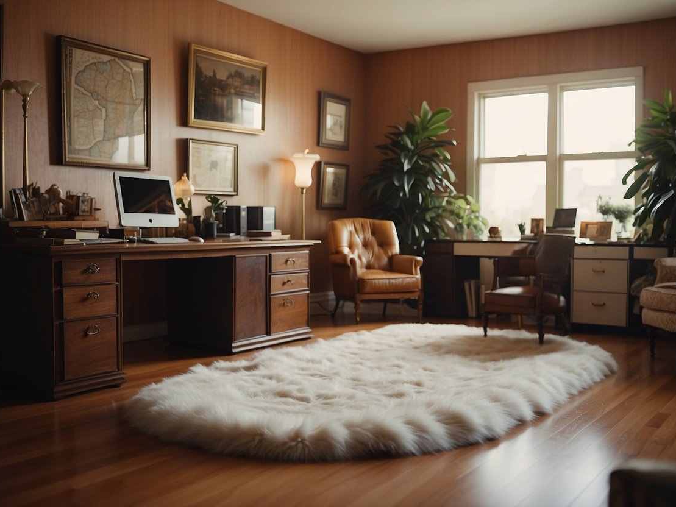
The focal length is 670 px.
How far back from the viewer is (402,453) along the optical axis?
2535mm

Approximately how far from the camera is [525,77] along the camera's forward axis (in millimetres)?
6467

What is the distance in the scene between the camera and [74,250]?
3.42 metres

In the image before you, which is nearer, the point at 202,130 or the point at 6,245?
the point at 6,245

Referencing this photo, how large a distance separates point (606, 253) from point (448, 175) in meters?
1.93

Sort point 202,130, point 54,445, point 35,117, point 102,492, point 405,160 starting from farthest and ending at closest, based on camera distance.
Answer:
point 405,160
point 202,130
point 35,117
point 54,445
point 102,492

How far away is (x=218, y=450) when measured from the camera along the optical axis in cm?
258

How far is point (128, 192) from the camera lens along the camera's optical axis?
166 inches

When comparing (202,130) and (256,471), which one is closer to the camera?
(256,471)

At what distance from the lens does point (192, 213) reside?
17.1ft

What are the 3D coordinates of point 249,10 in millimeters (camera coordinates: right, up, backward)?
(-754, 2073, -5732)

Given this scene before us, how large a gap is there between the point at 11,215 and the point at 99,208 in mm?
609

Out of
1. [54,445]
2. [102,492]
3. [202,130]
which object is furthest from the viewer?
[202,130]

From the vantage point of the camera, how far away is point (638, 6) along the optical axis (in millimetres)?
5509

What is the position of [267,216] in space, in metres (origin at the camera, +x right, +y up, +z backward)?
(-0.56, 0.30, -5.33)

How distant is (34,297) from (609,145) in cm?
505

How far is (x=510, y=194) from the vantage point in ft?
22.0

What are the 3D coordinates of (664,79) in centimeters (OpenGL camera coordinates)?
(284, 151, -582)

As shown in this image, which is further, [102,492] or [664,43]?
[664,43]

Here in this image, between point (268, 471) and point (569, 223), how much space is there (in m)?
4.48

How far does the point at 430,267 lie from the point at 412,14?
2321 millimetres

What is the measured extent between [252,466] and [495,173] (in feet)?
16.4

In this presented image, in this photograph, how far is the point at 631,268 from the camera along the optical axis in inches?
215
